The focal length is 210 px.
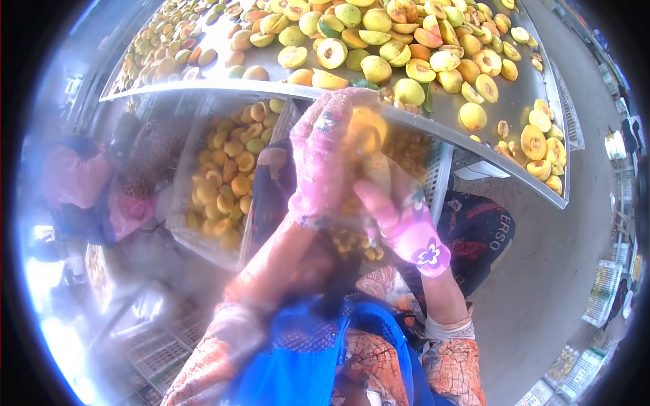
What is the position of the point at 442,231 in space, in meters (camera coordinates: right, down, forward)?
(0.200, 0.041, 0.345)

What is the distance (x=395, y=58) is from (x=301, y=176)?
12.37 inches

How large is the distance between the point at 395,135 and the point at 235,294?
606 mm

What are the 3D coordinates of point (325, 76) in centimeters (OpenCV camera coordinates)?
(-1.4, -21.4, 28.7)

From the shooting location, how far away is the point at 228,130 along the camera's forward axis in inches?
23.01

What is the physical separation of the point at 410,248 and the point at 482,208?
0.185 m

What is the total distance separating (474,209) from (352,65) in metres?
0.348

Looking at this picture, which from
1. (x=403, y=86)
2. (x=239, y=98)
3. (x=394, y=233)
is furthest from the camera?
(x=239, y=98)

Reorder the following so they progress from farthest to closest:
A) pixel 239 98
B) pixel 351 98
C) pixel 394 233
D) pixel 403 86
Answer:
pixel 239 98 → pixel 403 86 → pixel 394 233 → pixel 351 98

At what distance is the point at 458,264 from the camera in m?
0.275

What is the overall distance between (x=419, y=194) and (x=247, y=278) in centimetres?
24.1

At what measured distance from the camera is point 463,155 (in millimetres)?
403

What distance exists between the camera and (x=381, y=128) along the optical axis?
0.189m

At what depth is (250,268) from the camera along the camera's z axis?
0.262m

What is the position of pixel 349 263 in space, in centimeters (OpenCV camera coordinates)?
(3.0, 10.6, 39.4)

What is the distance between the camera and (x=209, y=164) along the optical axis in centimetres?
56.3

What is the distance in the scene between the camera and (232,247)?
22.99 inches

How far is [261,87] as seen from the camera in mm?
334

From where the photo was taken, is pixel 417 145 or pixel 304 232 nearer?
pixel 304 232

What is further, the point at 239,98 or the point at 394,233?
the point at 239,98

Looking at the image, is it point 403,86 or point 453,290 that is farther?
point 403,86

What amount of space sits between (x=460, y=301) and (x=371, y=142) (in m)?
0.252

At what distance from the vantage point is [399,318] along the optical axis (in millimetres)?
314
